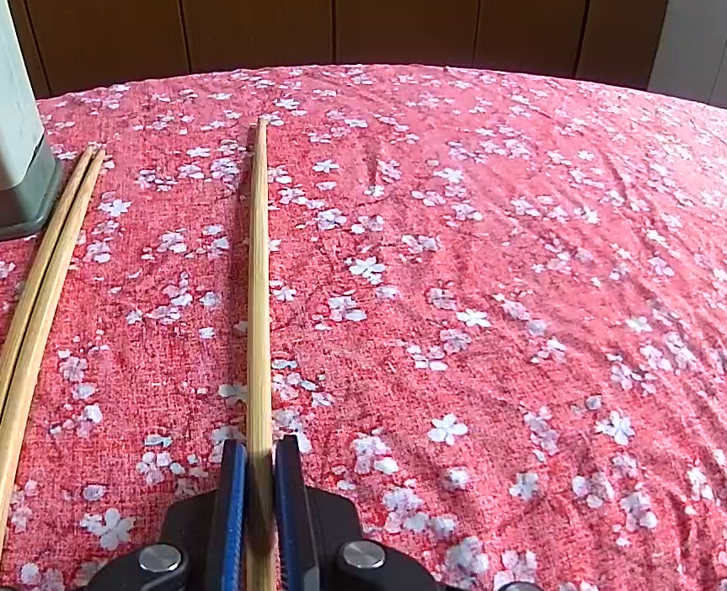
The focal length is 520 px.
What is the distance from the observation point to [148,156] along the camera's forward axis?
0.22 meters

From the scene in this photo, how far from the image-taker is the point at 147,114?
9.79 inches

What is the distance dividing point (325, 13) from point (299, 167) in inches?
46.46

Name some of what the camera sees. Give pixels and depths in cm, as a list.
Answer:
- single chopstick (258,286): 16.3 cm

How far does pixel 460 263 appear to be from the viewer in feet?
0.61

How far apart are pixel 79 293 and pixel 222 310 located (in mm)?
53

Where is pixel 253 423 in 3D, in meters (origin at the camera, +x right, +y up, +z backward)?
(-0.028, -0.033, -0.130)

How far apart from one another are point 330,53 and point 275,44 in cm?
15.1

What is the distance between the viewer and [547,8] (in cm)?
130.5

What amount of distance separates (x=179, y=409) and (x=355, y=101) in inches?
7.83

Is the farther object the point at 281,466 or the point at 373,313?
the point at 373,313

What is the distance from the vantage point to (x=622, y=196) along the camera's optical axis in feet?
0.78

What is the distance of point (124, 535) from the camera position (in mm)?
106

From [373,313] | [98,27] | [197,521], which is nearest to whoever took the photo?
[197,521]

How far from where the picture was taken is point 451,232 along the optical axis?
19.8 centimetres

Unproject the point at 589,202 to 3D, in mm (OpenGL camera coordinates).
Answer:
(107, 44, -226)

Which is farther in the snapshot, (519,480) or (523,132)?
(523,132)

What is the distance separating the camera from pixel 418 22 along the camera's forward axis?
1.27m
